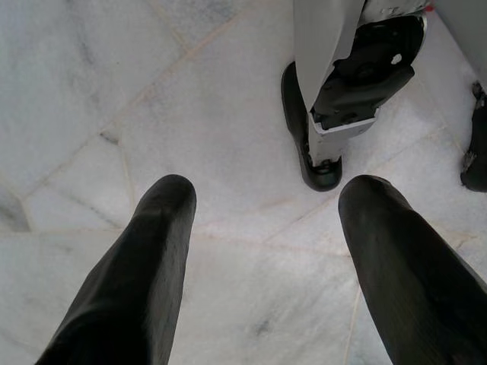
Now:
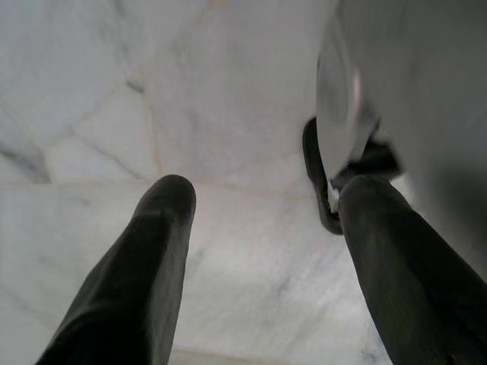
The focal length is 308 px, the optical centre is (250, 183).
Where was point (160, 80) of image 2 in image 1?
[133, 132]
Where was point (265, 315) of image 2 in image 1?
[246, 352]
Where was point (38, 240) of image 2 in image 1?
[22, 284]
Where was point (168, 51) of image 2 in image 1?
[140, 102]
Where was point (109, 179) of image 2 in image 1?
[88, 227]
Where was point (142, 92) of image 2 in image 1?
[116, 142]
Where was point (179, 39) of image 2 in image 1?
[150, 90]
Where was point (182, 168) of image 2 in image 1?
hidden
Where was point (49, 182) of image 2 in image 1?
[29, 230]
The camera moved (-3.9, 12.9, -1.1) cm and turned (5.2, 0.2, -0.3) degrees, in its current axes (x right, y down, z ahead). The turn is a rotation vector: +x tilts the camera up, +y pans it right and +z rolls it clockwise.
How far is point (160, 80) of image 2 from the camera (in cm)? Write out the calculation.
In image 1: (133, 132)
Lens distortion: small
With the camera's turn undone = (133, 132) rotated by (-5.2, -0.2, 0.3) degrees = (133, 160)
Shift in y = 160 − 80 = 80 px
Pixels from centre = 160 − 183 = -23 px
Depth = (focal length × move down − pixels from centre × move ahead) ÷ shift = (308 × 12.9 − (-23) × (-1.1)) ÷ 80 = (3973.2 − 25.3) ÷ 80 = 3947.9 ÷ 80 = 49.3 cm
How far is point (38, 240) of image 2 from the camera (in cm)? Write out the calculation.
In image 1: (22, 284)
Lens distortion: small
With the camera's turn undone = (22, 284) rotated by (-5.2, -0.2, 0.3) degrees = (12, 315)
Shift in y = 315 − 240 = 75 px
Pixels from centre = 315 − 183 = 132 px
Depth = (focal length × move down − pixels from centre × move ahead) ÷ shift = (308 × 12.9 − 132 × (-1.1)) ÷ 75 = (3973.2 − (-145.2)) ÷ 75 = 4118.4 ÷ 75 = 54.9 cm
